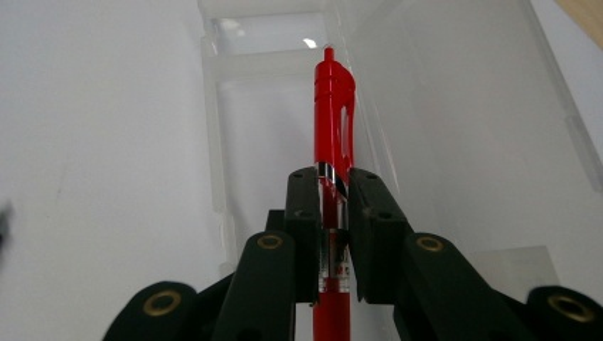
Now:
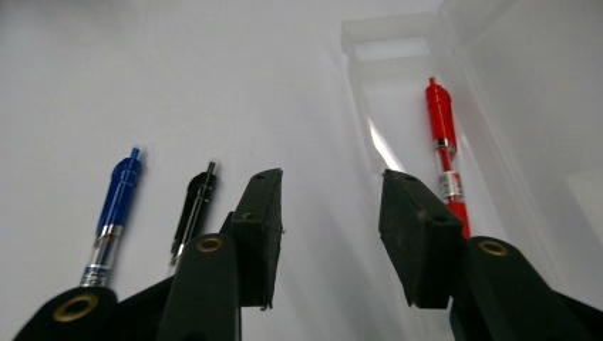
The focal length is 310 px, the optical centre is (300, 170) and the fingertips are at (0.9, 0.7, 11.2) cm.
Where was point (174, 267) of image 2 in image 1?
out of view
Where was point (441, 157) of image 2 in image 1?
[323, 198]
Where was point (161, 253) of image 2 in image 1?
out of view
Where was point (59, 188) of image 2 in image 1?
out of view
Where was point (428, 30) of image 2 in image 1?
[326, 5]
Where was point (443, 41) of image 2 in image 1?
[339, 26]
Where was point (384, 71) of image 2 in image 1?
[259, 66]
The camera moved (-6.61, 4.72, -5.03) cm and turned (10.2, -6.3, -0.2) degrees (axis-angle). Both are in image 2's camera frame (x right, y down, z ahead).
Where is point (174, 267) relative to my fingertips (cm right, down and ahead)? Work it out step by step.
In image 1: out of view, so can't triangulate
Depth by eye: about 17.2 cm
Right of the camera = (x - centre x) * depth / focal length = (174 - 300) * 17.2 / 310 = -7.0 cm
Down from the camera = (y - centre y) * depth / focal length = (267 - 170) * 17.2 / 310 = 5.4 cm
Offset = (right, down, depth) - fingertips = (-7.0, 5.4, 17.2) - (0.9, 0.7, 11.2) = (-7.9, 4.7, 6.0) cm
Is that point where the fingertips would close? no
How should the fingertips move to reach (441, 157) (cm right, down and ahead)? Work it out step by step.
In image 1: (323, 198)
Lens distortion: small
Without the rotation = (323, 198) rotated by (-10.2, 6.3, 0.2) degrees = (359, 256)
Disparity in y = 256 - 157 = 99 px
Pixels from centre = 256 - 170 = 86 px
Depth = (focal length * move down - pixels from centre * move ahead) / disparity = (310 * 4.72 - 86 * (-5.03)) / 99 = (1463.2 - (-432.58)) / 99 = 1895.78 / 99 = 19.1 cm
Right of the camera = (x - centre x) * depth / focal length = (441 - 300) * 19.1 / 310 = 8.7 cm
Down from the camera = (y - centre y) * depth / focal length = (157 - 170) * 19.1 / 310 = -0.8 cm
Offset = (right, down, depth) - fingertips = (8.7, -0.8, 19.1) - (0.9, 0.7, 11.2) = (7.8, -1.5, 7.9) cm
Is that point where the fingertips would close? no
